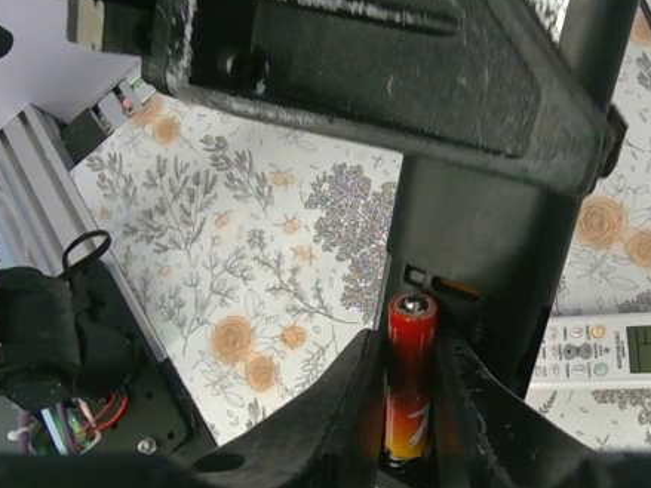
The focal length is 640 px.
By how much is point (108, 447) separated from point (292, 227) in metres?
0.24

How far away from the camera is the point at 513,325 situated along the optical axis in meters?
0.13

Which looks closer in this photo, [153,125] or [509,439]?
[509,439]

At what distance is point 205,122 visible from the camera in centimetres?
61.8

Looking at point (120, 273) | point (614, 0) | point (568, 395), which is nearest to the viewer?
point (614, 0)

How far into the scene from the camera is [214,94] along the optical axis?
12.8 centimetres

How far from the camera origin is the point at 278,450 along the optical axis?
0.260 ft

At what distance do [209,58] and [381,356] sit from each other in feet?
0.22

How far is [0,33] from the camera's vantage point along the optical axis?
22.6cm

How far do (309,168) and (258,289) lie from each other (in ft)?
0.37

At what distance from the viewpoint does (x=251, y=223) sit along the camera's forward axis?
566 millimetres

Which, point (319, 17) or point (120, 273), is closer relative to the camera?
point (319, 17)

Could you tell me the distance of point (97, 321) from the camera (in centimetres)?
59.3

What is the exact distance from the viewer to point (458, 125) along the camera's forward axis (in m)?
0.12

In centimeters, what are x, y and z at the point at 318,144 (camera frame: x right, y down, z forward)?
(-0.5, -8.5, 56.1)

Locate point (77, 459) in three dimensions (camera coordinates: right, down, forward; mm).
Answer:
(-13, 12, 36)

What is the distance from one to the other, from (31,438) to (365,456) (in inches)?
22.76

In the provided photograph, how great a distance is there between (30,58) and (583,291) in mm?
579

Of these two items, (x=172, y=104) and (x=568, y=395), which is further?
(x=172, y=104)

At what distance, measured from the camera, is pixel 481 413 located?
3.55 inches

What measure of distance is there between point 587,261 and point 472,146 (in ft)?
1.19

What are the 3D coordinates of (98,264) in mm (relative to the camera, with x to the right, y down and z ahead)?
(-203, 19, 611)

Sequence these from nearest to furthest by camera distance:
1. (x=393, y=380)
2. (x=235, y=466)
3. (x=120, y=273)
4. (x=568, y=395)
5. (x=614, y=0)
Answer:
(x=235, y=466)
(x=614, y=0)
(x=393, y=380)
(x=568, y=395)
(x=120, y=273)
